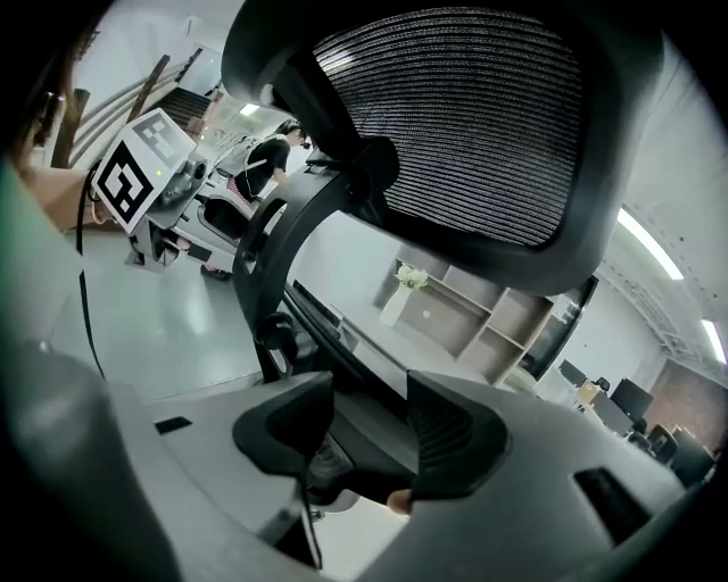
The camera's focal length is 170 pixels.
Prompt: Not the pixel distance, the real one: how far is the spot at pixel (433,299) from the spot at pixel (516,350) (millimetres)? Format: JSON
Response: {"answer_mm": 568}

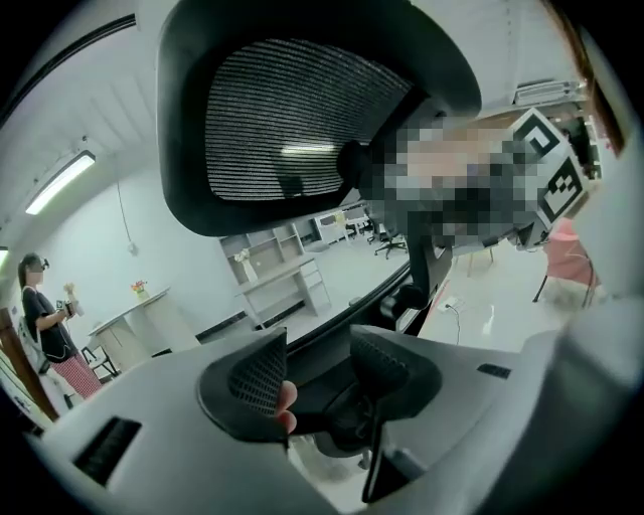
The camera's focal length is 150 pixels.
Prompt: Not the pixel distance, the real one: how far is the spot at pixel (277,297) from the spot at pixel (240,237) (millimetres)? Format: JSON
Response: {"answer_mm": 846}

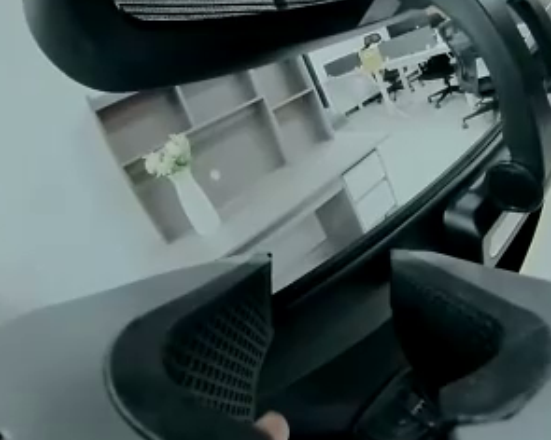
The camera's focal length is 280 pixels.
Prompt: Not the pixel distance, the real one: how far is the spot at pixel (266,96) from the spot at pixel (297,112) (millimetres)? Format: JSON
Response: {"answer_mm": 188}

